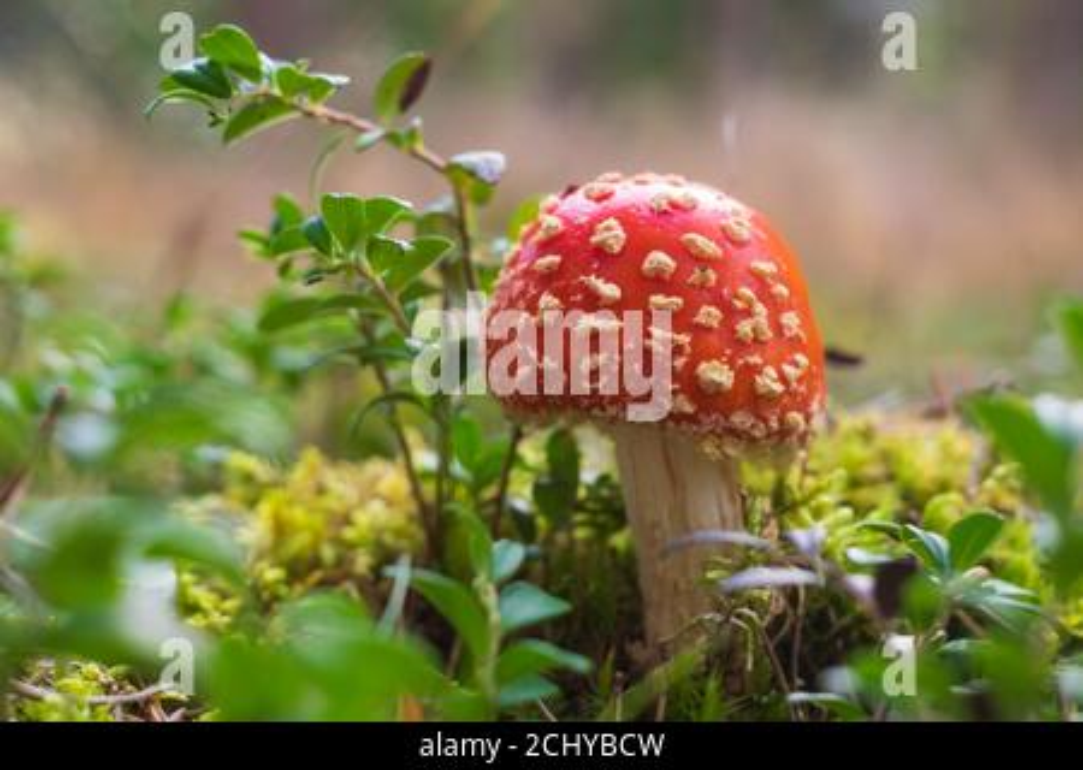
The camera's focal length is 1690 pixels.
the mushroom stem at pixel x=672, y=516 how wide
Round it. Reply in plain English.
The mushroom stem at pixel x=672, y=516 has a width of 2 cm.
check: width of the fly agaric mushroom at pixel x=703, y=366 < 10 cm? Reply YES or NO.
YES.
